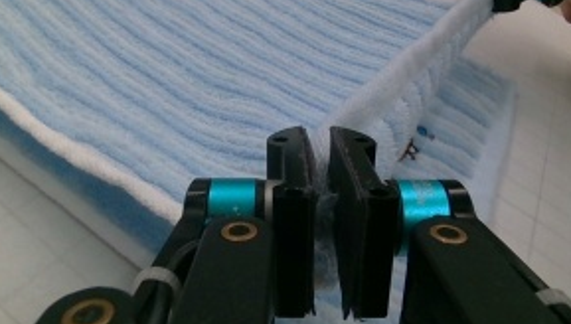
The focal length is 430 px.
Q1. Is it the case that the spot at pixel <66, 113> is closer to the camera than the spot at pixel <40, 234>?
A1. No

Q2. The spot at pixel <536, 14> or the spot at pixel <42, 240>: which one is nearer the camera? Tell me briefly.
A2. Closer: the spot at pixel <42, 240>

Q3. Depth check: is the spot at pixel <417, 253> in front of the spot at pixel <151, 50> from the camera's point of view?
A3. Yes

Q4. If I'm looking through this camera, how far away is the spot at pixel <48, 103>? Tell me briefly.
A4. 16.6 centimetres, roughly.

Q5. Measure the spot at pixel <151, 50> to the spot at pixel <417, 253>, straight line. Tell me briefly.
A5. ~17.8 centimetres

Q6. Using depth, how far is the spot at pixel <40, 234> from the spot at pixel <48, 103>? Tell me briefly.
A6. Somewhere around 5.7 centimetres.

